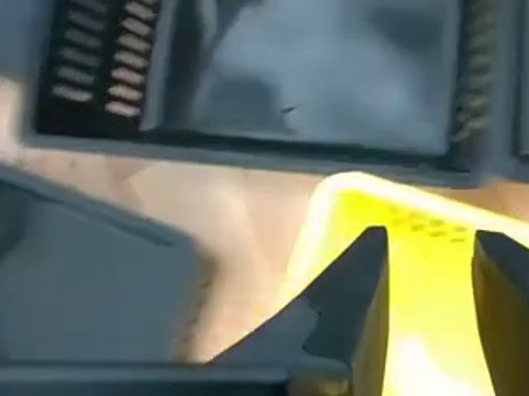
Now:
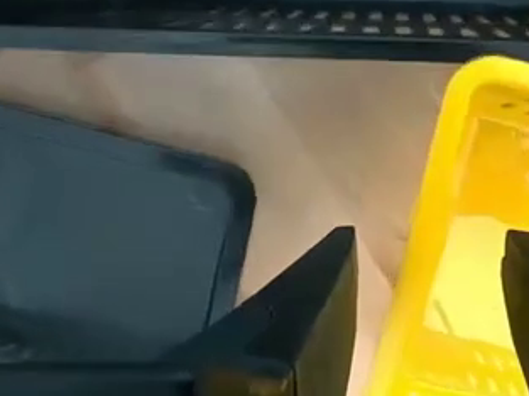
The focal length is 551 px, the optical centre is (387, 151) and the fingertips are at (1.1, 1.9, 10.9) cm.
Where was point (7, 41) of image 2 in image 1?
[77, 147]
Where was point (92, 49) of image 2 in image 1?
[132, 155]
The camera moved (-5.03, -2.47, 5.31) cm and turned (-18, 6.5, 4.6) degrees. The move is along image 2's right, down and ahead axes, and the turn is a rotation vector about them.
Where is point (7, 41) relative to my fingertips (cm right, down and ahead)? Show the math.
Match in image 1: (77, 147)
Lens distortion: small
Corrected for the turn = (77, 147) rotated by (18, -6.5, -4.6) degrees = (-36, -8)
Parallax in y = -8 - 41 = -49 px
Pixels from centre = -8 - 151 = -159 px
Depth = (focal length * move down - pixels from centre * move ahead) / parallax = (551 * (-2.47) - (-159) * 5.31) / (-49) = (-1360.97 - (-844.29)) / (-49) = -516.68 / (-49) = 10.5 cm
Right of the camera = (x - centre x) * depth / focal length = (7 - 387) * 10.5 / 551 = -7.2 cm
Down from the camera = (y - centre y) * depth / focal length = (41 - 151) * 10.5 / 551 = -2.1 cm
From the fingertips = (right, down, depth) - fingertips = (-7.2, -2.1, 10.5) - (1.1, 1.9, 10.9) = (-8.3, -4.0, -0.4) cm
If I closed now, would that point be between the fingertips? no
